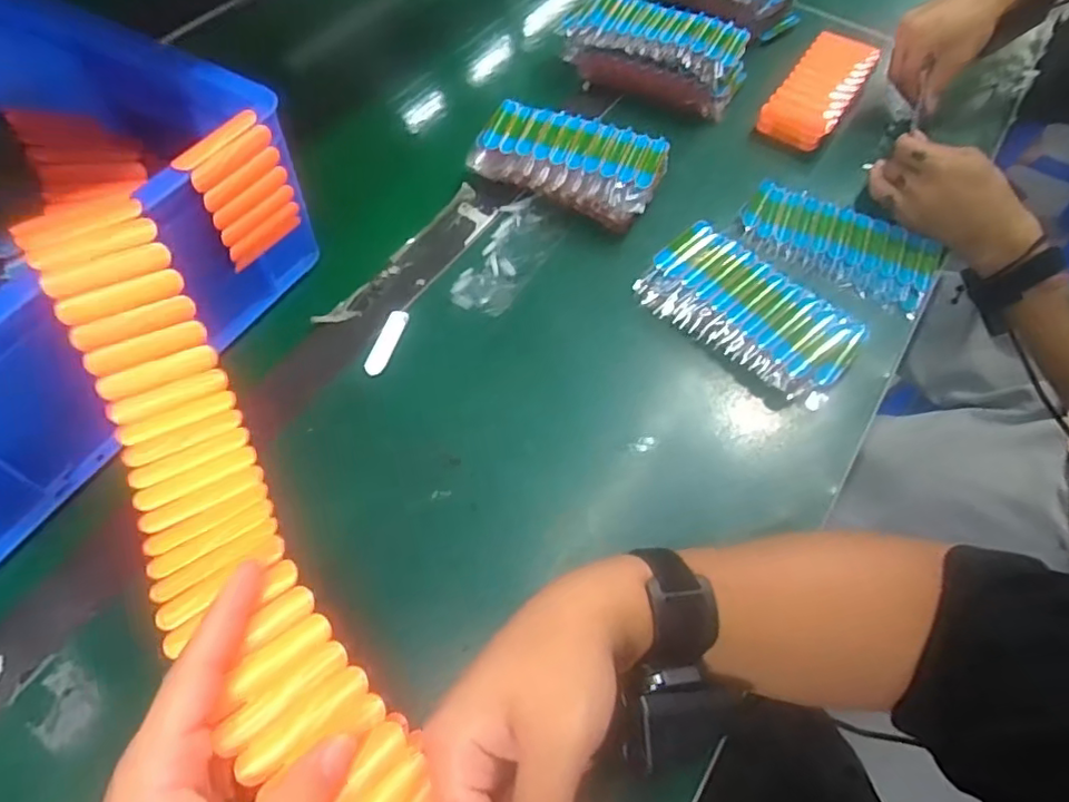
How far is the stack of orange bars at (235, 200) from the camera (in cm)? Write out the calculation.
Endpoints: (209, 132), (279, 242)
True span ≈ 8.8 cm
Span in the image = sqrt((279 - 209)^2 + (242 - 132)^2) = 130 px
Focal length ≈ 650 px
Depth = focal length * true span / span in the image = 650 * 8.8 / 130 = 44.0 cm
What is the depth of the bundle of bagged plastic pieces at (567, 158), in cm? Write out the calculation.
Endpoints: (487, 123), (654, 191)
True span ≈ 16.0 cm
Span in the image = sqrt((654 - 487)^2 + (191 - 123)^2) = 180 px
Depth = focal length * true span / span in the image = 650 * 16.0 / 180 = 57.8 cm
